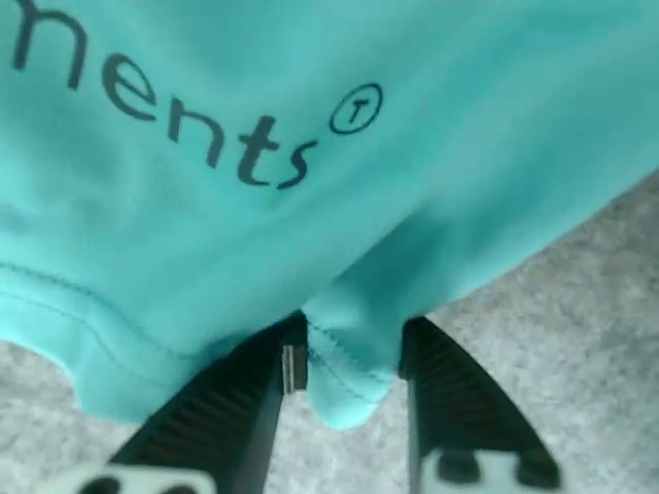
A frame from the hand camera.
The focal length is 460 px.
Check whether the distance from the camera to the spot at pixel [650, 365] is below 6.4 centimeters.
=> no
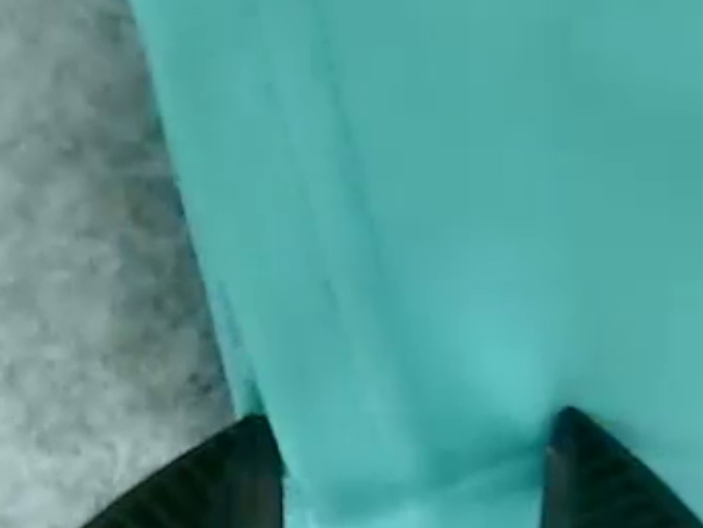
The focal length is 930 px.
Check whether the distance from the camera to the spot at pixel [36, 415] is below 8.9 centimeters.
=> no
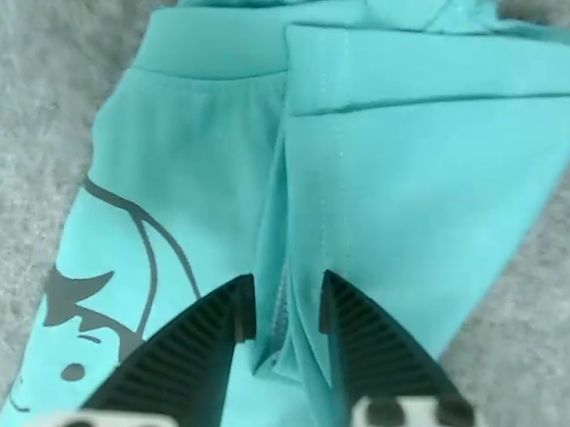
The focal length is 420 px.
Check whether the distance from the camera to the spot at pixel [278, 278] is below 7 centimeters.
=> no
